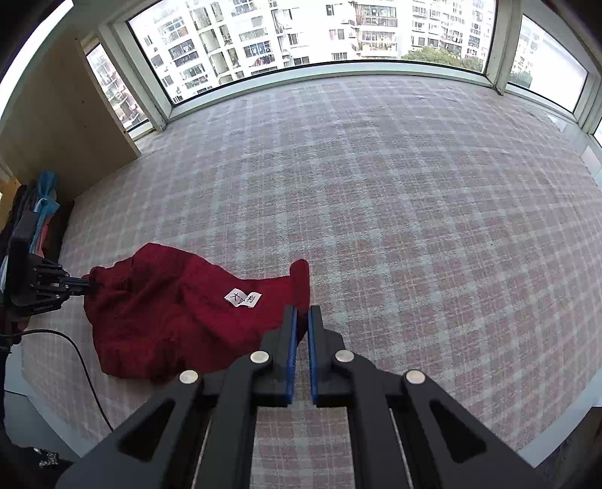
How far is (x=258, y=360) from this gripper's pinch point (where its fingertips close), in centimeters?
5.5

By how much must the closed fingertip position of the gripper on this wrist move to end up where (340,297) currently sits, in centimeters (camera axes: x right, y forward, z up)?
(3.4, 7.4, -0.4)

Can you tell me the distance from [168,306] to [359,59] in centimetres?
56.5

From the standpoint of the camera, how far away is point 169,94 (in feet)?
1.24

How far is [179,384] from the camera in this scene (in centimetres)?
6.3

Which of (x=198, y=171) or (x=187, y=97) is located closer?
(x=198, y=171)

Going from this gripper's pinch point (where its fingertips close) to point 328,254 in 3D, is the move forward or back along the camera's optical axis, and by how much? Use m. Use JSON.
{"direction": "forward", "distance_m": 0.093}

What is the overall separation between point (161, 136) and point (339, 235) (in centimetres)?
45.3

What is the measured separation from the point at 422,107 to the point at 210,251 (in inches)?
15.90

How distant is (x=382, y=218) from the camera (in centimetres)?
22.9

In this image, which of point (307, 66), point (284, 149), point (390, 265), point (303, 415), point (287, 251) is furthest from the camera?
point (307, 66)

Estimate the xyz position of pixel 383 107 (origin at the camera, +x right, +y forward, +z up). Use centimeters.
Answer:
(13.8, 31.2, 24.1)

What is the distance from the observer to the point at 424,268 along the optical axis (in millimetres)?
200

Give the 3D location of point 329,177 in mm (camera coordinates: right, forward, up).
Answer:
(33, 262, 88)

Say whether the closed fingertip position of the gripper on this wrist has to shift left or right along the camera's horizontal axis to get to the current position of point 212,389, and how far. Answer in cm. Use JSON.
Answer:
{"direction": "left", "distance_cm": 3.3}

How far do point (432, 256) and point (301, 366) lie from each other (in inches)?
6.37

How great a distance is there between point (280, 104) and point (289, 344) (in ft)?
1.32

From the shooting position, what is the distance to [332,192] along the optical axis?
0.826 ft

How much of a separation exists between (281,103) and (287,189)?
21.6cm

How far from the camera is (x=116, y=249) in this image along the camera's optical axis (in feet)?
0.93

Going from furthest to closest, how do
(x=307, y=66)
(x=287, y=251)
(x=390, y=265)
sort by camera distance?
(x=307, y=66)
(x=287, y=251)
(x=390, y=265)

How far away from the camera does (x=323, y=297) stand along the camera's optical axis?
0.677ft

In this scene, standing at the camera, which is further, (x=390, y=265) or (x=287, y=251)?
(x=287, y=251)

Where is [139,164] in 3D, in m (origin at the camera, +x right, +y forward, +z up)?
(-0.336, 0.371, 0.182)

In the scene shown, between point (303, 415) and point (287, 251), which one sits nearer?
point (303, 415)

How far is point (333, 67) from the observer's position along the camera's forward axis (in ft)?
1.22

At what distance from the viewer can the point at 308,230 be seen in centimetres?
23.7
